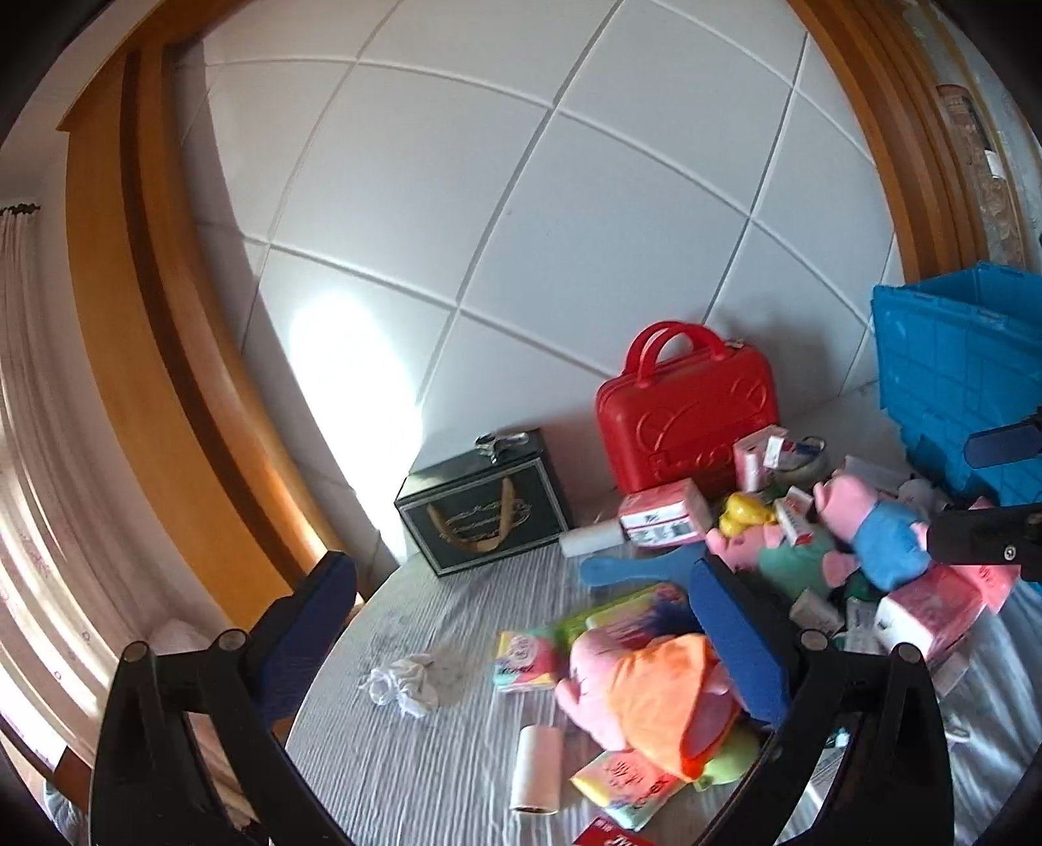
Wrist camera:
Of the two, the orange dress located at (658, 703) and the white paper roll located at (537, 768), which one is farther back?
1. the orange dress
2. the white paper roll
2

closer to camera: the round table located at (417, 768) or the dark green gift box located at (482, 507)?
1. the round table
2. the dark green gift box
1

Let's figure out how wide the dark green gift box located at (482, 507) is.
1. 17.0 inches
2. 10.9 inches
2

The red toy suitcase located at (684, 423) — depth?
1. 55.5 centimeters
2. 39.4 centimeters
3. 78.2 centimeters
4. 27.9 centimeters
1

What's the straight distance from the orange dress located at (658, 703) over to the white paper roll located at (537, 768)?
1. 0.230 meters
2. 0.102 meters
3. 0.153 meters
3

